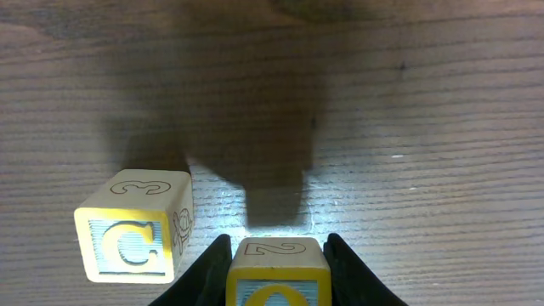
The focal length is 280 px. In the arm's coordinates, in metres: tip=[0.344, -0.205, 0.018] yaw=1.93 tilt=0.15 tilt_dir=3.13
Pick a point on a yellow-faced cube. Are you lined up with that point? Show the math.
Yellow-faced cube: pixel (134, 220)
Spot straight below the gripper: (268, 210)
Error right in the image ~ -0.044 m
Error up in the image ~ 0.014 m (as if seen from straight overhead; perspective puts the point's pixel below the landing spot)
Image right, in the arm's axes = (cos(yaw), sin(yaw)) = (cos(1.93), sin(1.93)) = (-0.352, 0.936)
Image up, in the arm's axes = (-sin(yaw), cos(yaw)) = (-0.936, -0.352)
Move = error right * image right + error up * image up = -0.044 * (-0.352, 0.936) + 0.014 * (-0.936, -0.352) = (0.002, -0.046) m
Goal = tip + move = (0.344, -0.205) + (0.002, -0.046) = (0.346, -0.251) m
Distance to move = sqrt(0.002**2 + (-0.046)**2) = 0.046 m
Lined up (within 0.02 m)? 0.046 >= 0.02, so no
